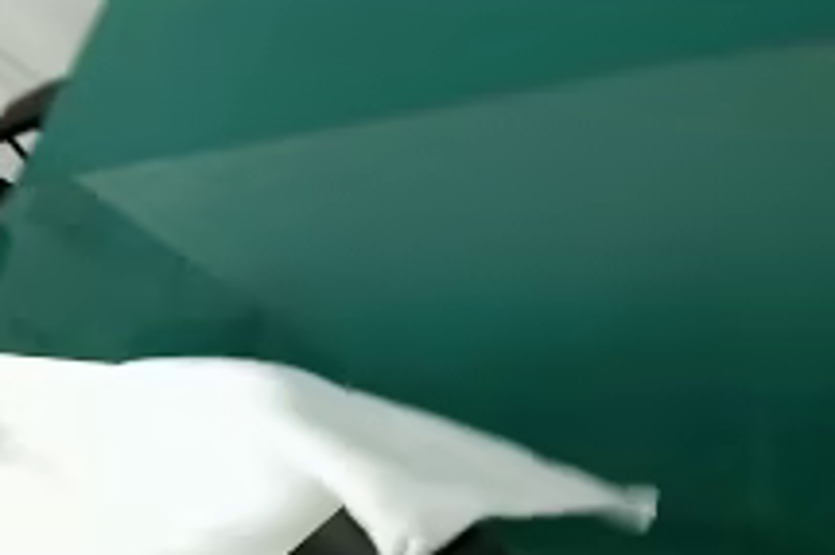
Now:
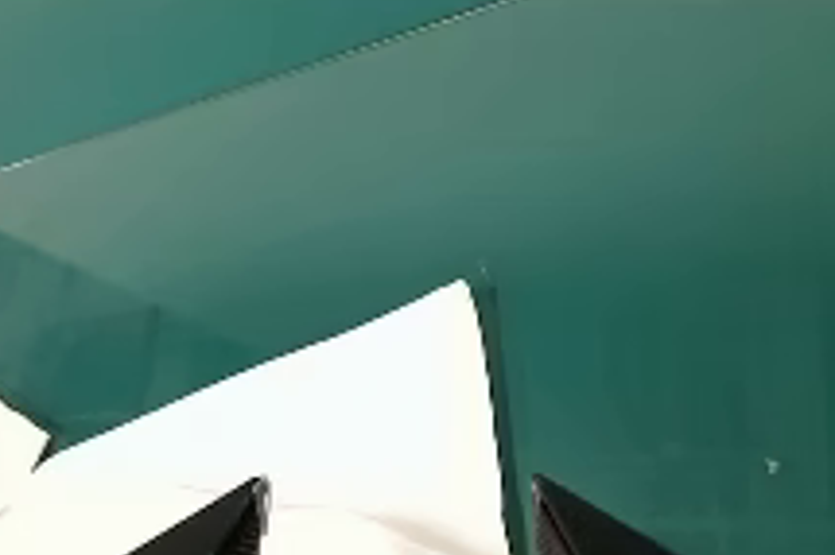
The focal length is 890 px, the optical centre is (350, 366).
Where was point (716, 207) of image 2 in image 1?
out of view
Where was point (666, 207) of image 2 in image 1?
out of view
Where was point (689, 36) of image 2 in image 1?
out of view
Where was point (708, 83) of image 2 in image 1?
out of view
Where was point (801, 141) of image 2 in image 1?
out of view
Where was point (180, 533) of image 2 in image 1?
on the gripper
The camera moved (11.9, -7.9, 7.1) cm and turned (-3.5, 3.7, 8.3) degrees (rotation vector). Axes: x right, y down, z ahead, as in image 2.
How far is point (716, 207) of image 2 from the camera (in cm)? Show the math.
In image 1: out of view, so can't triangulate
Depth by eye ≈ 38.2 cm
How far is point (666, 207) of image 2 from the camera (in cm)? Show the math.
In image 1: out of view, so can't triangulate
Depth by eye ≈ 39.5 cm
